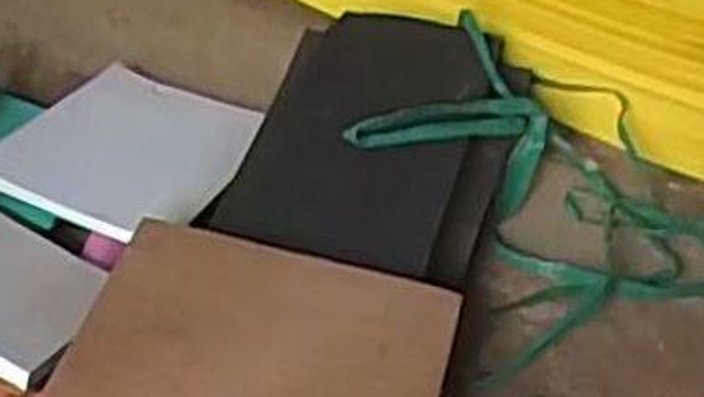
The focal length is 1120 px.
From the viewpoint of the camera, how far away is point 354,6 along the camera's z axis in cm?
107.7

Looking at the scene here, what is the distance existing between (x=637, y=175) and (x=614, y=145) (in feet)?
0.136

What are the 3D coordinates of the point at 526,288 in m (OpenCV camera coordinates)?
(0.130, 0.068, 0.858)

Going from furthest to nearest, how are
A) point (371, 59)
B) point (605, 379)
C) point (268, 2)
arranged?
point (268, 2)
point (371, 59)
point (605, 379)

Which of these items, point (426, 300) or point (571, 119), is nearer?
point (426, 300)

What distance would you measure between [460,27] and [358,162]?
19.6 centimetres

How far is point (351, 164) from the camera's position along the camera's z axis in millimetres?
936

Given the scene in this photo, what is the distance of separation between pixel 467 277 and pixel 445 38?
0.263 meters

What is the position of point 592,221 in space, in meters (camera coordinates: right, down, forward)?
(0.194, 0.019, 0.934)

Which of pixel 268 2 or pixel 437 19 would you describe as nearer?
pixel 437 19

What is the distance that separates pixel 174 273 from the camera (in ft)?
2.377

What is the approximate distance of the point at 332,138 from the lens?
955 millimetres

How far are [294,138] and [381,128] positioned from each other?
10.2cm

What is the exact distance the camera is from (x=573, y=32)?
1011 mm

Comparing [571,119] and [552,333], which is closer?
[552,333]

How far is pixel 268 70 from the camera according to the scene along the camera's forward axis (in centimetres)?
108.7

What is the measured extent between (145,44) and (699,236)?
52.9 centimetres

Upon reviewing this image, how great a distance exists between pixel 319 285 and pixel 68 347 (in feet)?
0.545

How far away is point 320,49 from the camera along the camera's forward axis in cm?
101.2

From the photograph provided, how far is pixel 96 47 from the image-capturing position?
104.1 cm

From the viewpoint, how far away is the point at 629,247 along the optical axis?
0.934 meters

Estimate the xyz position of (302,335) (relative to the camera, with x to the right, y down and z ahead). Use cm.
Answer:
(-3.1, 8.5, 69.3)

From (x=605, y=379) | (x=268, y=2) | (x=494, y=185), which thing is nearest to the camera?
(x=605, y=379)
